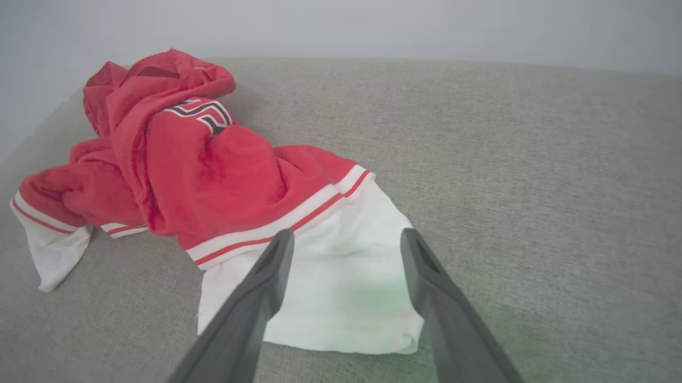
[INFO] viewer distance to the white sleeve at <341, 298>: 155 mm
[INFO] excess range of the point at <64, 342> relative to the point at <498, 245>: 34 mm
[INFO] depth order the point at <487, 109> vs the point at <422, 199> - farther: the point at <487, 109>
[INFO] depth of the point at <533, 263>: 148 mm
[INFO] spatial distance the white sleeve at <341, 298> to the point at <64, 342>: 225 mm
